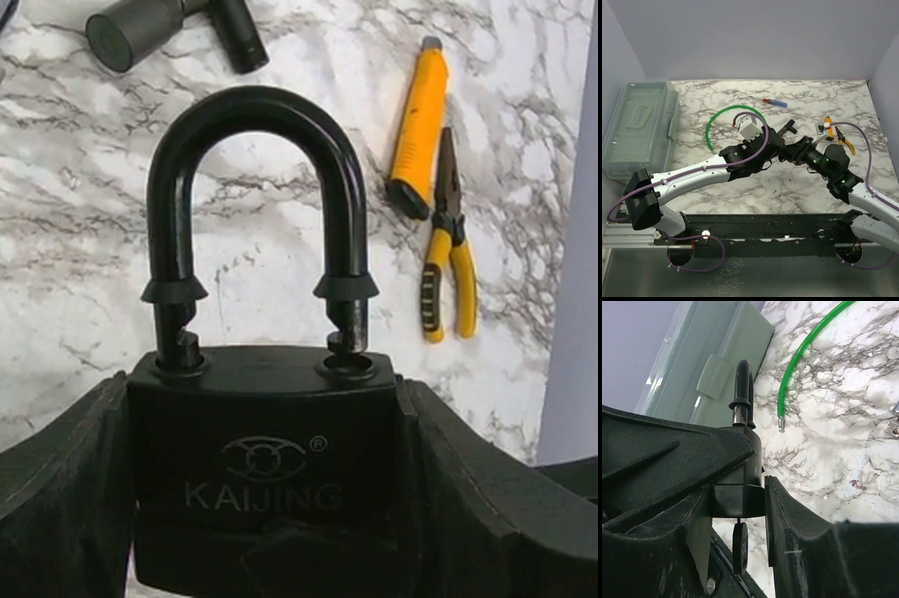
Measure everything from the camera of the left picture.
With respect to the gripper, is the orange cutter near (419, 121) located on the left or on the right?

Looks like right.

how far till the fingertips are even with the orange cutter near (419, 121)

0.330 m ahead.

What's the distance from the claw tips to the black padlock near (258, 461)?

The fingertips are 0.021 m from the black padlock near (258, 461).

